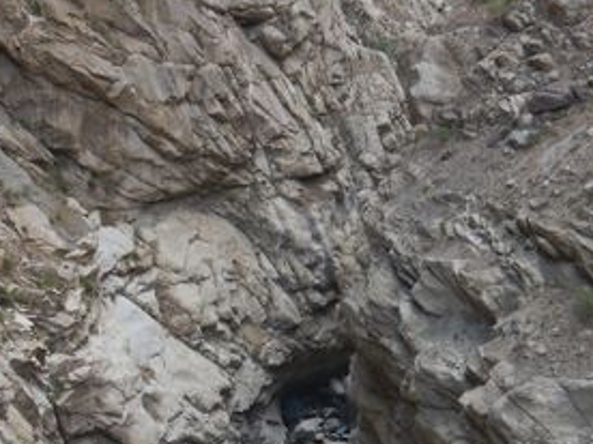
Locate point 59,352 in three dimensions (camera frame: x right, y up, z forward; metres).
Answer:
(-5.30, -2.93, 18.07)

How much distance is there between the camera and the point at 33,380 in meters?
16.8

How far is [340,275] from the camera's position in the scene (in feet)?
79.5

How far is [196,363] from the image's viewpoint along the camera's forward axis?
2086 centimetres

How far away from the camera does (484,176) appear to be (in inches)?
629

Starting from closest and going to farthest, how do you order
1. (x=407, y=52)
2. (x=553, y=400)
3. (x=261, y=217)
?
1. (x=553, y=400)
2. (x=407, y=52)
3. (x=261, y=217)

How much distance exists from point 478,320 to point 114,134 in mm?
12169

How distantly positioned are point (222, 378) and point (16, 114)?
9.27m

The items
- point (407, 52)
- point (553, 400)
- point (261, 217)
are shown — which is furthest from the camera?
point (261, 217)

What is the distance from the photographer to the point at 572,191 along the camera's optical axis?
46.7 ft

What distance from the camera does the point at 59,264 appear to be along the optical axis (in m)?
19.9

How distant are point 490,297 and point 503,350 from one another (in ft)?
3.62

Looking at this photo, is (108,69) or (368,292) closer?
(368,292)

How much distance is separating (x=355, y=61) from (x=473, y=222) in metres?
15.1

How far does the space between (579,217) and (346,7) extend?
19878 mm

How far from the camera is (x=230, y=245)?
2414 centimetres

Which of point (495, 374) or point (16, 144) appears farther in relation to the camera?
point (16, 144)

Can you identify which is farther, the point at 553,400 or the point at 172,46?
the point at 172,46

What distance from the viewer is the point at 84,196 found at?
22537mm

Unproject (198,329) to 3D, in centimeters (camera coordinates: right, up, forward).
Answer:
(-259, -283, 2175)

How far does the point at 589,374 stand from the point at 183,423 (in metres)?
9.51

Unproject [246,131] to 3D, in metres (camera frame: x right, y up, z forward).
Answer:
(-1.53, 2.67, 24.72)

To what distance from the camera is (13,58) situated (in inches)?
881
